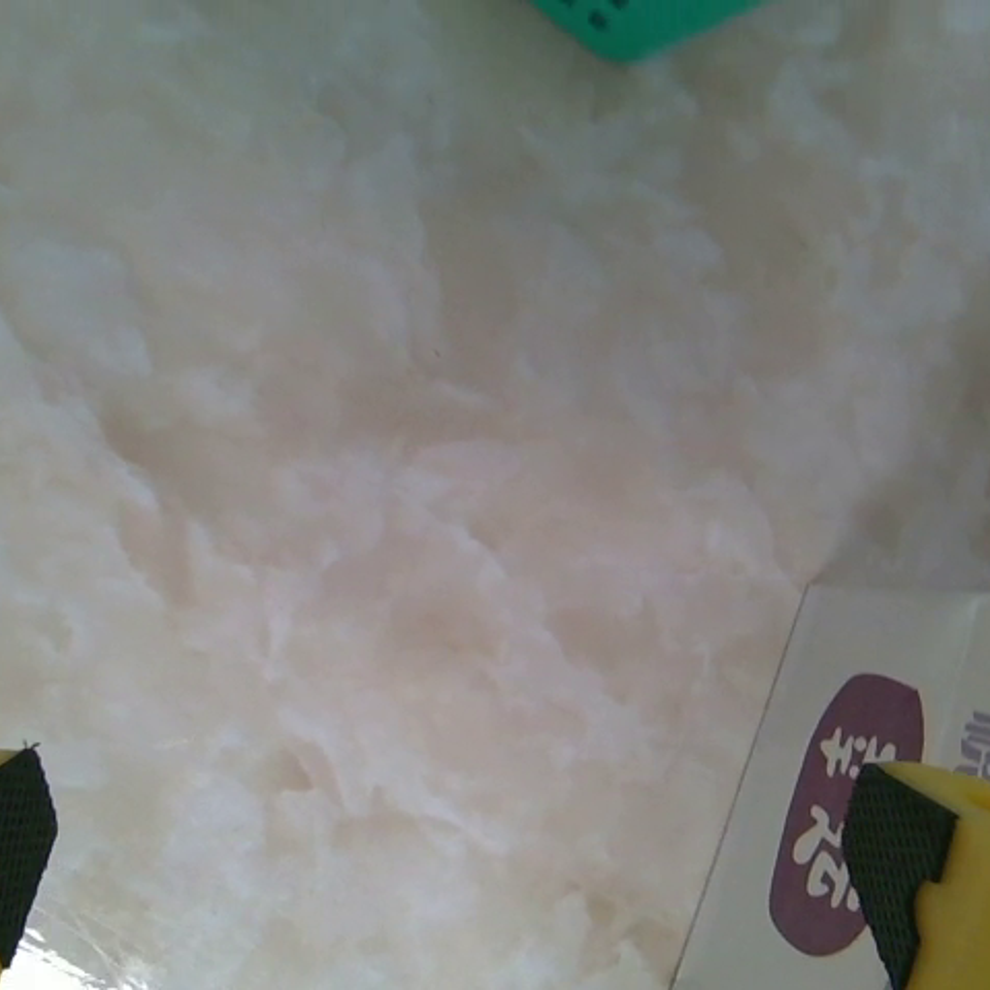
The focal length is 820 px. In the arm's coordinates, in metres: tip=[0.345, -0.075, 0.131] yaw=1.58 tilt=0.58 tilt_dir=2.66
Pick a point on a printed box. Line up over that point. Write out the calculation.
Printed box: pixel (984, 685)
Spot straight below the gripper: (308, 657)
Gap right in the picture ≈ 0.128 m
Gap up in the picture ≈ 0.001 m
Picture right, in the arm's axes = (cos(yaw), sin(yaw)) = (cos(1.58), sin(1.58)) = (-0.009, 1.000)
Picture up, in the arm's axes = (-sin(yaw), cos(yaw)) = (-1.000, -0.009)
Move = gap right × picture right + gap up × picture up = 0.128 × (-0.009, 1.000) + 0.001 × (-1.000, -0.009) = (-0.002, 0.128) m
New position = tip + move = (0.345, -0.075) + (-0.002, 0.128) = (0.343, 0.053) m
Distance to move = √((-0.002)² + 0.128²) = 0.128 m
Already lined up (within 0.02 m)? 0.128 ≥ 0.02, so no
